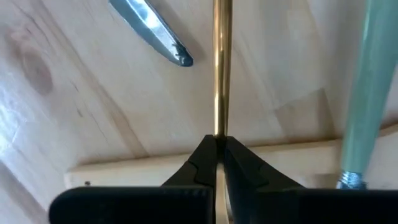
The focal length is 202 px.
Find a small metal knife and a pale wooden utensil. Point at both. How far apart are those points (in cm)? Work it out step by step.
Small metal knife: at (152, 31), depth: about 10.8 cm
Pale wooden utensil: at (125, 174), depth: about 13.4 cm
Gap in the image plane: about 8.8 cm
Depth gap = 13.4 - 10.8 = 2.6 cm
Straight-line distance = sqrt(gap in the image plane^2 + depth gap^2) = sqrt(8.8^2 + 2.6^2) = 9.2 cm
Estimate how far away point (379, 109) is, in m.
0.100
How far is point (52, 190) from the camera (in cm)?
14.6
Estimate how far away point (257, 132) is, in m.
0.124
